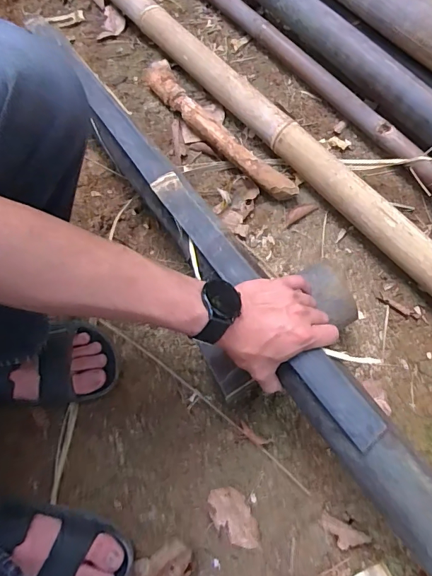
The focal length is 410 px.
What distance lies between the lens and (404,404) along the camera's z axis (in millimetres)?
589

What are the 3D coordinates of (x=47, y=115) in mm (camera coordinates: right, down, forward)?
(-131, -142, 319)

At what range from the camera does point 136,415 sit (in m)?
0.63

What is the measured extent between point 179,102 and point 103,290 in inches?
20.03

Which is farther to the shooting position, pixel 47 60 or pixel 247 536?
pixel 247 536

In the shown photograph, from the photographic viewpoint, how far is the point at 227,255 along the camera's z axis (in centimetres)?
49.2

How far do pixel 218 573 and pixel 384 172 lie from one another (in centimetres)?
64.1

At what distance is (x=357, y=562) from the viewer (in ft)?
1.83

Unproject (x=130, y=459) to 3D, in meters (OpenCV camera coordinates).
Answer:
(-0.105, 0.211, 0.622)

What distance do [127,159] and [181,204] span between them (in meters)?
0.14

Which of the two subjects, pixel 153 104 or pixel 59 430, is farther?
pixel 153 104

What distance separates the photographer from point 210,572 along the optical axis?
0.59 meters

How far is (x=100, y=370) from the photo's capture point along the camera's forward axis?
1.989ft

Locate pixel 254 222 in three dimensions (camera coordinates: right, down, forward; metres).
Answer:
(0.070, -0.124, 0.682)

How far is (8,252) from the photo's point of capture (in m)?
0.31

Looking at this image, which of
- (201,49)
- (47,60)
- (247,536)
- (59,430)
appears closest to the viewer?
(47,60)

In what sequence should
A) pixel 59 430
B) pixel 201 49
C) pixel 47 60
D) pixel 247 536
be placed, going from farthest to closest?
1. pixel 201 49
2. pixel 59 430
3. pixel 247 536
4. pixel 47 60

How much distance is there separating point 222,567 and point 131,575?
0.354 ft

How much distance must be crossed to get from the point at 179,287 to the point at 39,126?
178 millimetres

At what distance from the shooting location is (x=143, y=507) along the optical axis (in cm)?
60.1

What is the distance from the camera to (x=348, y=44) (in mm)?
634

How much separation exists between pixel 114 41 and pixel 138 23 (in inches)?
3.08
